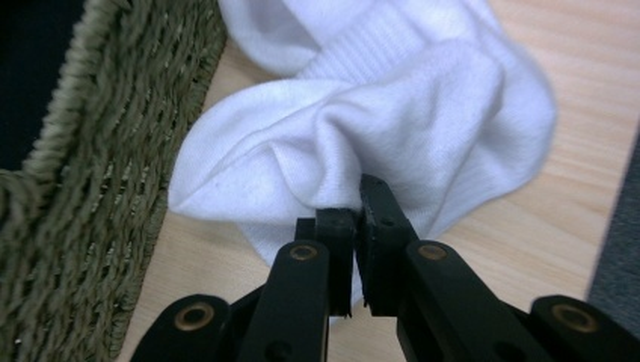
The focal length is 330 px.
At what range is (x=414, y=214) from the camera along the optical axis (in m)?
0.113

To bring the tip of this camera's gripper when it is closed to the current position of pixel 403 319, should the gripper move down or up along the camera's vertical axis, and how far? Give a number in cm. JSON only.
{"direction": "down", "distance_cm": 2.5}

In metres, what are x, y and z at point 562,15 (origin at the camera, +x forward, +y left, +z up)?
(0.138, -0.103, 0.070)

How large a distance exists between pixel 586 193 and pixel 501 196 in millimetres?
34

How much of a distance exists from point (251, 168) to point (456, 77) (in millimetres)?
66

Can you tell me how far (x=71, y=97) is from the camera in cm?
8.5

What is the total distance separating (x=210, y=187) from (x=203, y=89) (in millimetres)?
67

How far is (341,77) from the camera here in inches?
4.56

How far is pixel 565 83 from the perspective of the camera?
13.7 centimetres

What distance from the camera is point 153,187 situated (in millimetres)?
133

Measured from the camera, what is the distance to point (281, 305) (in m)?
0.057

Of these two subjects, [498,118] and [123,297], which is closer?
[498,118]

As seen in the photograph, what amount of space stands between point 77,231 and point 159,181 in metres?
0.034

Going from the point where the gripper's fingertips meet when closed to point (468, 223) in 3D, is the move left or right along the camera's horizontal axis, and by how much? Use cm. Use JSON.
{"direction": "right", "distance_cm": 5.5}

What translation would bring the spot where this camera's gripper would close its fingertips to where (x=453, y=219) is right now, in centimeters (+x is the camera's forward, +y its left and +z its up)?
(2.4, -4.7, -1.0)

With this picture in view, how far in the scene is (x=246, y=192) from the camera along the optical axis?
9.8 cm

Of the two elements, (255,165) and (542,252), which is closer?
(255,165)

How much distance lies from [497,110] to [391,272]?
6.5cm

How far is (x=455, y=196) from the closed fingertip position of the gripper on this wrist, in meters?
0.047

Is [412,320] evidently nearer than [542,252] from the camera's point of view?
Yes

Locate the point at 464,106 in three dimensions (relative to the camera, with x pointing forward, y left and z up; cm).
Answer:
(9.6, -4.2, 2.2)

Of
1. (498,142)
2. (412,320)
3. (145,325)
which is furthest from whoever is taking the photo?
(145,325)

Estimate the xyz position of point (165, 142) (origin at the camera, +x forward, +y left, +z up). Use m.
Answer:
(0.129, 0.061, 0.015)

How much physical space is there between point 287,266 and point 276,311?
0.046 feet

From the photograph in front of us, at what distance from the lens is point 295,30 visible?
0.409ft

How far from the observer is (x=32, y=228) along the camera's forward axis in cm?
8.9

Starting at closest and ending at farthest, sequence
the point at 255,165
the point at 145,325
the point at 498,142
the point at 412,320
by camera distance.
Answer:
1. the point at 412,320
2. the point at 255,165
3. the point at 498,142
4. the point at 145,325
